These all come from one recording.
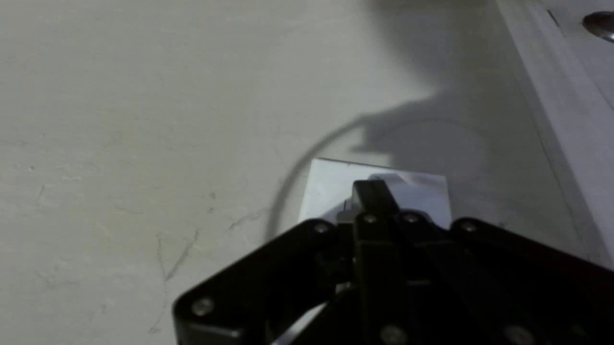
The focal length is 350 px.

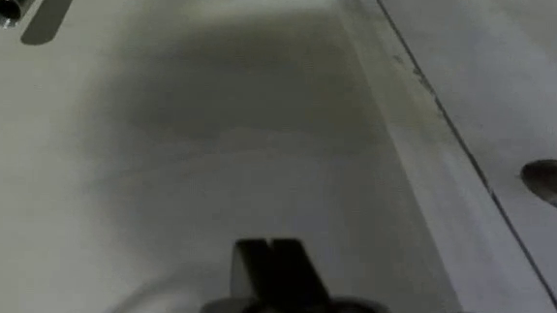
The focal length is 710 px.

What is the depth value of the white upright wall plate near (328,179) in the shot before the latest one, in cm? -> 20.9 centimetres
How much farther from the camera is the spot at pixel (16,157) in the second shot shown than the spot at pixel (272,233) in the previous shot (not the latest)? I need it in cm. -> 21.3 centimetres
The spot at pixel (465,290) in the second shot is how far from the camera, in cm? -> 37.8 centimetres
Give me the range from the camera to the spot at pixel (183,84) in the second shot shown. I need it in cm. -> 53.5 centimetres
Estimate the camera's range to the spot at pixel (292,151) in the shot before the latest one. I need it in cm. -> 22.6 centimetres
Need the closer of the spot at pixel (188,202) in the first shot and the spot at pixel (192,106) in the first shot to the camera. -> The spot at pixel (188,202) in the first shot
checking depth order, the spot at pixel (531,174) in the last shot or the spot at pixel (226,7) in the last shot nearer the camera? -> The spot at pixel (531,174) in the last shot
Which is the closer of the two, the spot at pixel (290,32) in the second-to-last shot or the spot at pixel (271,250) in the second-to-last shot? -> The spot at pixel (271,250) in the second-to-last shot
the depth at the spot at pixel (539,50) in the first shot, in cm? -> 31.2 centimetres
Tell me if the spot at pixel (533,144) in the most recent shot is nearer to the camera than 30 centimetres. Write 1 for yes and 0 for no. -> 0
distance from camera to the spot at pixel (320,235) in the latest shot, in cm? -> 39.8 centimetres
